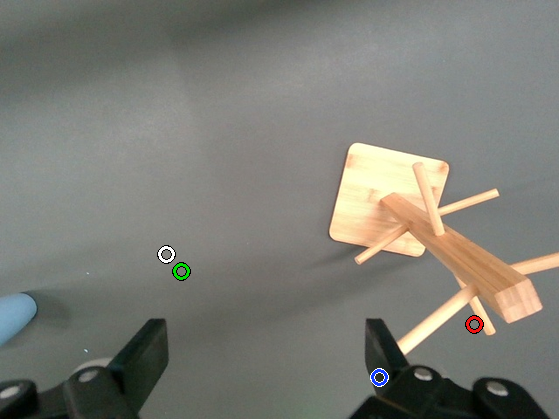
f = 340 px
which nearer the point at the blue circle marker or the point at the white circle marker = point at the blue circle marker
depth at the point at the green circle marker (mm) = 592
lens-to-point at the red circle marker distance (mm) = 592
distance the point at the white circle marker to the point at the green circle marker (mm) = 39
